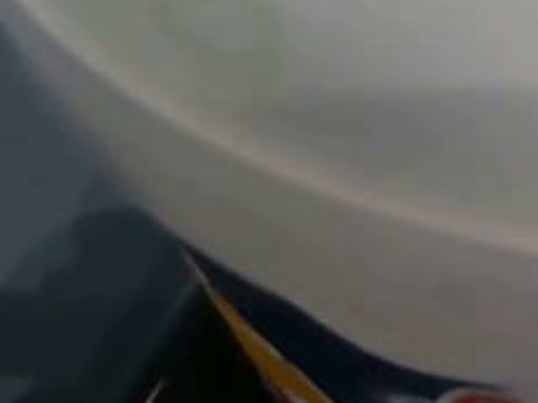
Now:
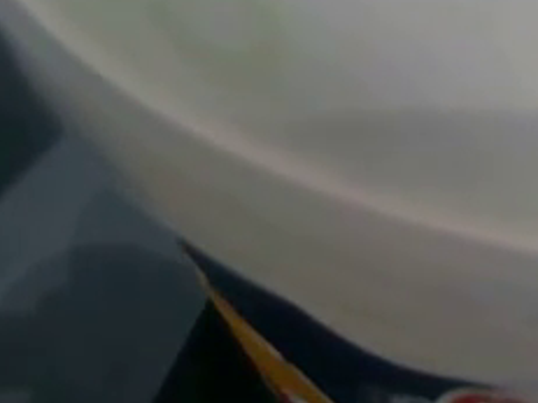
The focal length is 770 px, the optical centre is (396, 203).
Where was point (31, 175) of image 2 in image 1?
out of view
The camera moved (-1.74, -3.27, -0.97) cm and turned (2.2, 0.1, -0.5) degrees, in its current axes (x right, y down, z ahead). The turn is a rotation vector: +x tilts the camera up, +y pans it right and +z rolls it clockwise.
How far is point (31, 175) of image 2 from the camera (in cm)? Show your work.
In image 1: out of view, so can't triangulate
Depth ~ 26.7 cm
